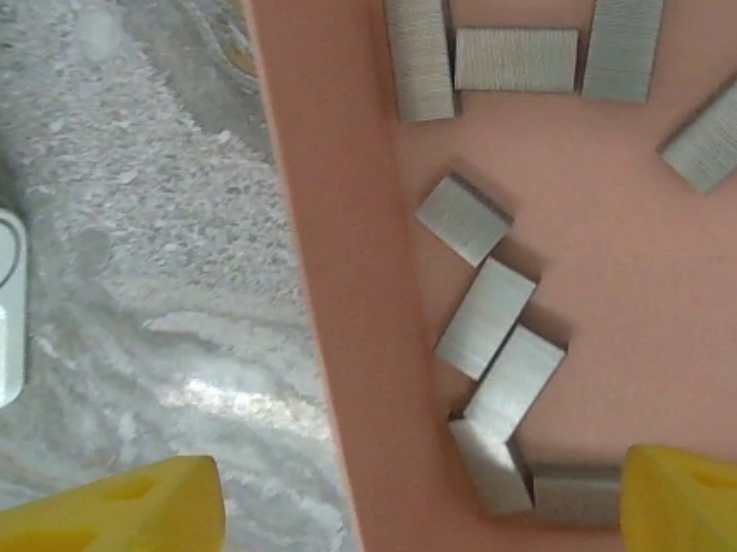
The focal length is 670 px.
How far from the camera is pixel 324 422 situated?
175 millimetres

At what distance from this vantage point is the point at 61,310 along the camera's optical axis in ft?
0.624

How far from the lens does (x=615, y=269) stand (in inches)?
5.47

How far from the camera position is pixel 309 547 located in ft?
0.622

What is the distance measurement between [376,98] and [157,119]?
0.189 ft

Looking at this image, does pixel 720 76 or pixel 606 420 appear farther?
pixel 606 420

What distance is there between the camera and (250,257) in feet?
0.549

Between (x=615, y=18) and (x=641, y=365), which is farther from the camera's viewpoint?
(x=641, y=365)

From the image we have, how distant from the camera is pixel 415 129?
0.143m

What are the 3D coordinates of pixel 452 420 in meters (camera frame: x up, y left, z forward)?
(-0.033, -0.020, 0.158)

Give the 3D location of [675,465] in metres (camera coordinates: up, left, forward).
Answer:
(-0.023, -0.038, 0.082)

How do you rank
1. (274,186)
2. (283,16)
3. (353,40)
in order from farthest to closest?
(274,186) > (353,40) > (283,16)

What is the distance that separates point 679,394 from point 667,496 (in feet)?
0.237

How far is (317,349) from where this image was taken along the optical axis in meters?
0.117

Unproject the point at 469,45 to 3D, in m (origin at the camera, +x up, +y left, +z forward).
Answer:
(0.046, -0.020, 0.131)

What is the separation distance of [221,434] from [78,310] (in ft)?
0.169

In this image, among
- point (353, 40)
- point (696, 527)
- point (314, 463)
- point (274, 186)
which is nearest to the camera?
point (696, 527)

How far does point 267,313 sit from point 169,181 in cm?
4.1

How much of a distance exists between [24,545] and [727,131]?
4.97 inches

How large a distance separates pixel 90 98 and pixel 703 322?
152mm

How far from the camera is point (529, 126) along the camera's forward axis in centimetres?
13.7

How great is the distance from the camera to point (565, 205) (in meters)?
0.138

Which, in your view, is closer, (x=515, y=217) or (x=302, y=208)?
(x=302, y=208)
